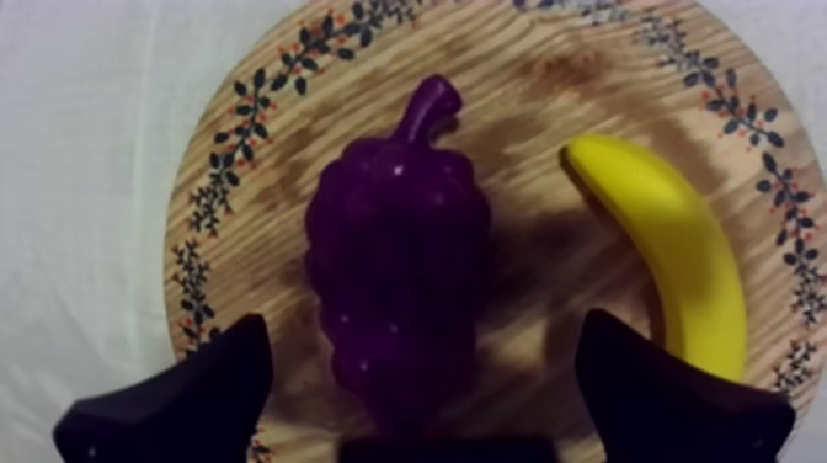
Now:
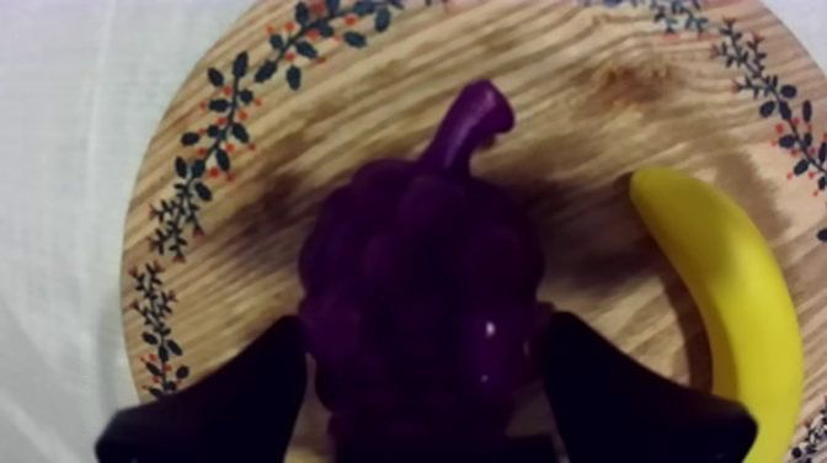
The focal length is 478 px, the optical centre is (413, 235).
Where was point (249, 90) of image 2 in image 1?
[266, 97]
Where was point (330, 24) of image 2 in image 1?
[326, 43]
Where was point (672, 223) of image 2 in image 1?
[601, 175]
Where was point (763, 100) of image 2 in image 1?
[687, 72]
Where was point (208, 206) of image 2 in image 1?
[236, 189]
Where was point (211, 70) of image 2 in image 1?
[236, 83]
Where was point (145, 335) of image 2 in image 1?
[183, 302]
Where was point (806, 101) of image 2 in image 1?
[729, 69]
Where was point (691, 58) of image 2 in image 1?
[616, 44]
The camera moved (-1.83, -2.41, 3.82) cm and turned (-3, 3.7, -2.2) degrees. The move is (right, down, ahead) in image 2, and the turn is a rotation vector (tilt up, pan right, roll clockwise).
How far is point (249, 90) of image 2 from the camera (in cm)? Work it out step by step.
In image 1: (266, 97)
Lens distortion: too large to triangulate
Depth by eye: about 15.1 cm
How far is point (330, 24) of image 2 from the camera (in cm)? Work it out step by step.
In image 1: (326, 43)
Lens distortion: too large to triangulate
Depth by eye: about 14.4 cm
